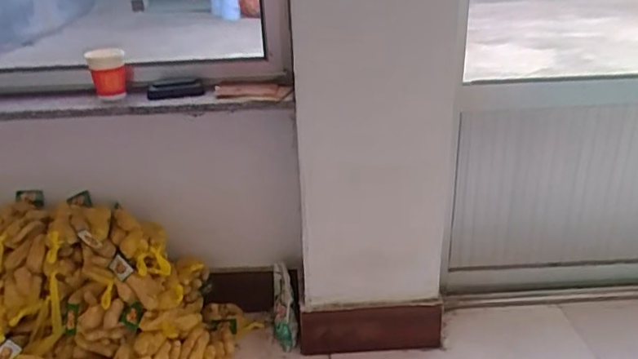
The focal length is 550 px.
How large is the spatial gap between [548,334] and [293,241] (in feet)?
2.211

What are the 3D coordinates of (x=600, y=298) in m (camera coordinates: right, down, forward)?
(0.742, 0.313, 1.436)

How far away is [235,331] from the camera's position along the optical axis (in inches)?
50.71

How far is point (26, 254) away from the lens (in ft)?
3.772

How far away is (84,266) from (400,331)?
0.699 m

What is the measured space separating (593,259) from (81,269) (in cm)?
126.1

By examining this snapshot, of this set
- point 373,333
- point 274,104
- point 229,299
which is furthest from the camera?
point 229,299

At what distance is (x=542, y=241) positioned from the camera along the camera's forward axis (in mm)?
1447

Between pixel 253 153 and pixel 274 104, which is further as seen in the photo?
pixel 253 153

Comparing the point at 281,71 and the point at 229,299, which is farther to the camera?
the point at 229,299

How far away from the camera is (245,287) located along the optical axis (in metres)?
1.367

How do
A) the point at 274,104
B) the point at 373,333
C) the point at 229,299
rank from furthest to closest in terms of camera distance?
the point at 229,299, the point at 373,333, the point at 274,104

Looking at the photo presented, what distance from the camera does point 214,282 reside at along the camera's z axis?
1387 mm

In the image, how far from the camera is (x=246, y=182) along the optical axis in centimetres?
133.8

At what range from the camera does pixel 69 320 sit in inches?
42.46

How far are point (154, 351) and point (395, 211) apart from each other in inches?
23.03

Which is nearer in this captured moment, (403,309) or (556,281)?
(403,309)

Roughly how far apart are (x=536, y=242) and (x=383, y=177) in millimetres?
536

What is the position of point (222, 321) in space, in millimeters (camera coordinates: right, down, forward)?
(-228, 336, 1286)

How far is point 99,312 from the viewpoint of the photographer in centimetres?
112.6

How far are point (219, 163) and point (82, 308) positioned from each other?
0.448 m

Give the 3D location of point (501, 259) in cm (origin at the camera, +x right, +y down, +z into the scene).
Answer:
(48.0, 21.2, 143.6)

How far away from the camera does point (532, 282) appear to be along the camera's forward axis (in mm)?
1422
